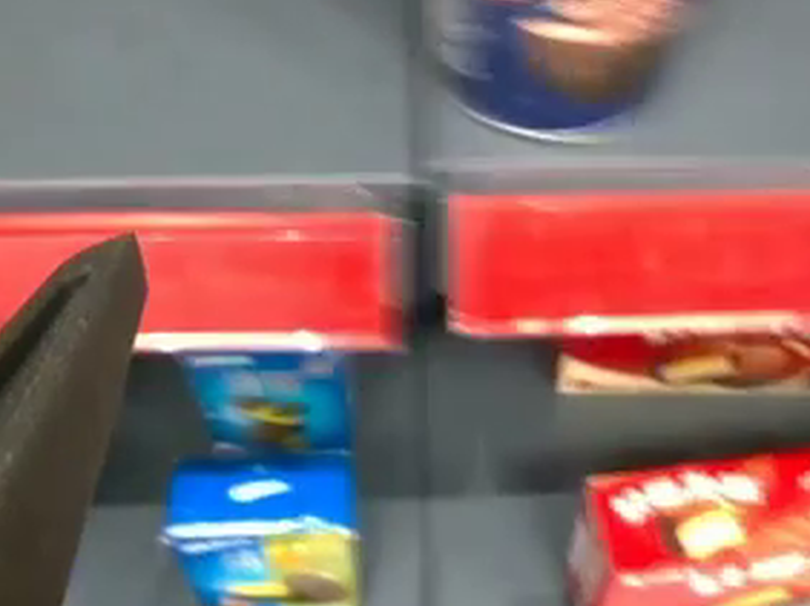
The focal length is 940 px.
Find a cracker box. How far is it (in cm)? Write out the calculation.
Pixel: (259, 532)
Edges: (165, 540), (354, 533)
Size in the image = sqrt((354 - 165)^2 + (540 - 533)^2) = 189 px
True size: about 9.5 cm
Distance = focal length * true size / size in the image = 940 * 9.5 / 189 = 47.2 cm
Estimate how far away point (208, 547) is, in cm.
47.9
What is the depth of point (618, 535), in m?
0.487
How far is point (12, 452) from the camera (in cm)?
8.4
